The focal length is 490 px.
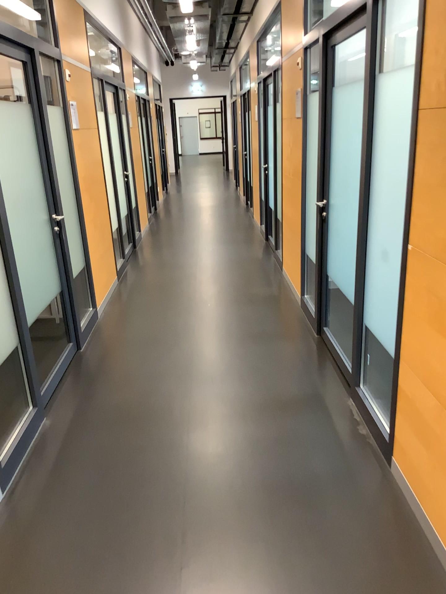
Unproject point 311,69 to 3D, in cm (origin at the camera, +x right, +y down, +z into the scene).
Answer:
(66, -165, 367)

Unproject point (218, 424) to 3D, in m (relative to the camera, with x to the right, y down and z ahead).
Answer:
(-0.02, 0.74, 2.70)

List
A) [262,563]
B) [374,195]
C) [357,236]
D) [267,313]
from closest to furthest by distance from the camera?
[262,563]
[374,195]
[357,236]
[267,313]

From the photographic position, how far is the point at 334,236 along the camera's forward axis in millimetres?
4238

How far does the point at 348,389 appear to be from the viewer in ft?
9.73

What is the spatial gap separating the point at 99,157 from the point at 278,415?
3.12 m

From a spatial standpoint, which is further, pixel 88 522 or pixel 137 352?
pixel 137 352

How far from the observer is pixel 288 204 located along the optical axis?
4637mm

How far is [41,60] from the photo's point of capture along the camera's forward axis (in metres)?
3.16

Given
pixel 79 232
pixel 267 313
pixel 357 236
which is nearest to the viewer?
pixel 357 236

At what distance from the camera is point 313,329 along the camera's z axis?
380cm

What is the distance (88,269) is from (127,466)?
2.14 metres

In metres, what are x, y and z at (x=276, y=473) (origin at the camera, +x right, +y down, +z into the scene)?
(0.25, 0.86, 2.31)

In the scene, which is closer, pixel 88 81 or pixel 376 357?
pixel 376 357

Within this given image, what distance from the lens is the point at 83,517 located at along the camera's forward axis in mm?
2102

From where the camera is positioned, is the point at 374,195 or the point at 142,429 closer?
the point at 374,195

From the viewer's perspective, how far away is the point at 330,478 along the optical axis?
2.26 m

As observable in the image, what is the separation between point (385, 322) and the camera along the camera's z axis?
2320 mm

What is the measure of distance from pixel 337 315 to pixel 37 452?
7.66 feet

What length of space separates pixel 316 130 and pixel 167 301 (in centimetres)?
201

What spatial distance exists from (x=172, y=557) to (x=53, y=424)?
46.9 inches

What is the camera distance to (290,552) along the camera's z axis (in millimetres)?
1883

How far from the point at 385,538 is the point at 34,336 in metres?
2.72
